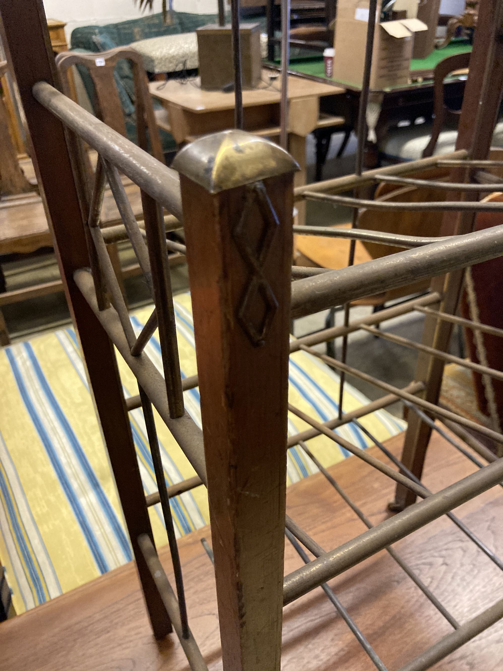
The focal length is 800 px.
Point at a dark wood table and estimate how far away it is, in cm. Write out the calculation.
Position in the image: (391, 96)
Edges: (270, 66), (463, 86)
Size in the image = sqrt((463 - 270)^2 + (86 - 66)^2) = 194 px
True size: about 112.0 cm
Distance from the camera = focal length * true size / size in the image = 800 * 112.0 / 194 = 461.9 cm
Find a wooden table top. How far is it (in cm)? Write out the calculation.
Position in the image: (226, 101)
Edges: (153, 95), (345, 90)
Size in the image = sqrt((345 - 153)^2 + (95 - 90)^2) = 192 px
True size: about 103.5 cm
Distance from the camera = focal length * true size / size in the image = 800 * 103.5 / 192 = 431.2 cm
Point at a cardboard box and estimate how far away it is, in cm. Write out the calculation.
Position in the image: (224, 55)
Edges: (199, 62), (259, 49)
Size in the image = sqrt((259 - 199)^2 + (62 - 49)^2) = 61 px
True size: about 32.6 cm
Distance from the camera = focal length * true size / size in the image = 800 * 32.6 / 61 = 427.5 cm
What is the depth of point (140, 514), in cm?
228.0
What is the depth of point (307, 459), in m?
2.893
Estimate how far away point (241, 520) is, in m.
1.670
